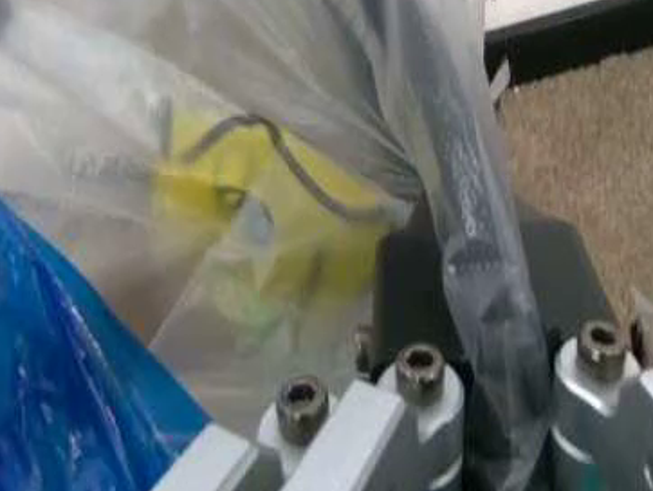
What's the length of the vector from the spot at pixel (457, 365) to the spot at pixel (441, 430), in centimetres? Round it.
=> roughly 1 cm
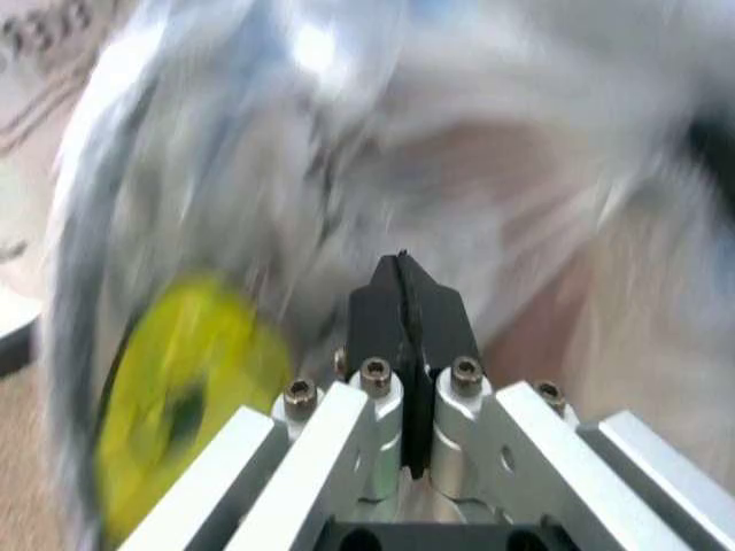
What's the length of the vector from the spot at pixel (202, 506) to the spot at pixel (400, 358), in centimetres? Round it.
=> roughly 5 cm
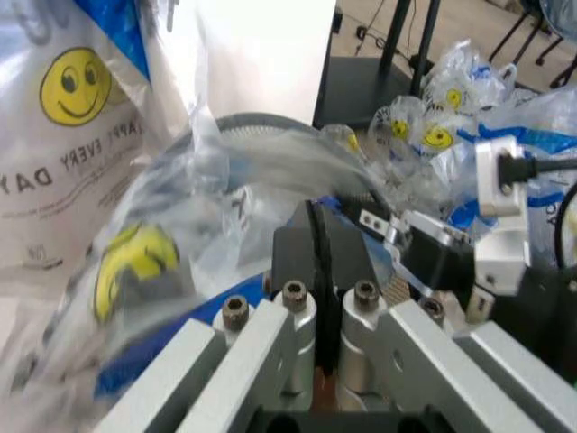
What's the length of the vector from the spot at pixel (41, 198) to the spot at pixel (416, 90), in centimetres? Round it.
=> roughly 135 cm
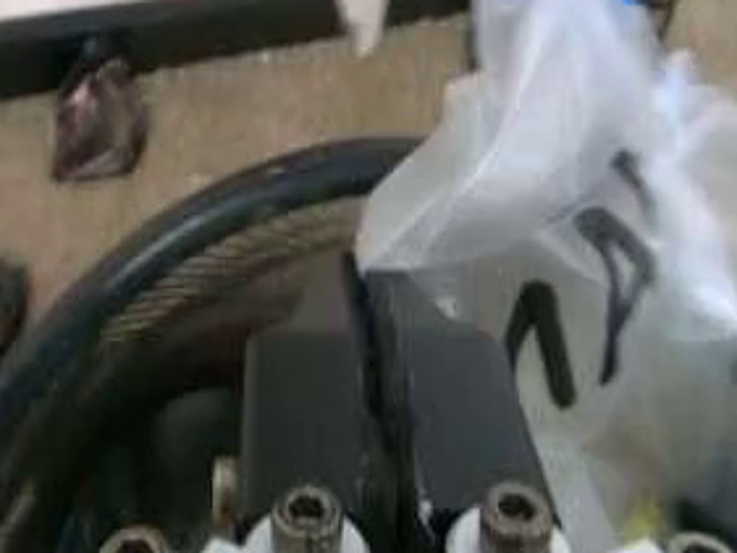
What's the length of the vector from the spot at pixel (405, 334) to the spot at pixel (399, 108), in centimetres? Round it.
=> roughly 52 cm
